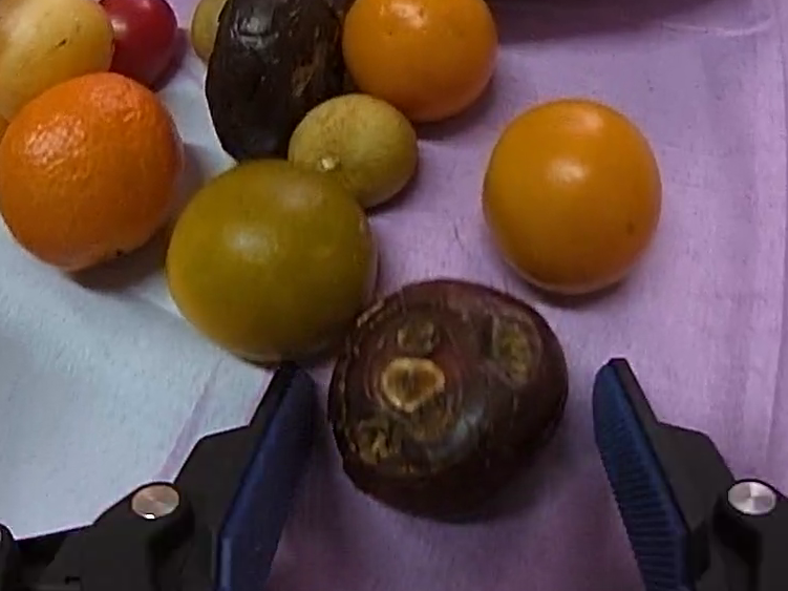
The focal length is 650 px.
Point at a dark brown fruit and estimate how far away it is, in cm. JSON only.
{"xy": [451, 381], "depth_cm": 10.2}
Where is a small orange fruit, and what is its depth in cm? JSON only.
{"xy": [416, 30], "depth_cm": 13.7}
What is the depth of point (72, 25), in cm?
12.4
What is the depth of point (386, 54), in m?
0.138
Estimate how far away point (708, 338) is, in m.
0.125
